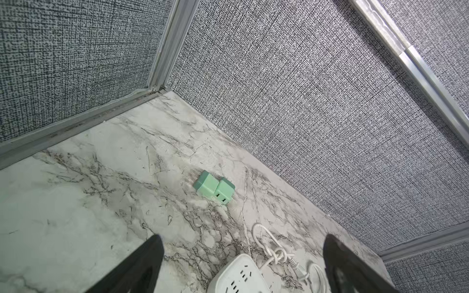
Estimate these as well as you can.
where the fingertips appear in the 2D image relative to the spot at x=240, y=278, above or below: above
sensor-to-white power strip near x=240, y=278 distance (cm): 26
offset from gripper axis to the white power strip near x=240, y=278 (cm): 0 to the right / 21 down
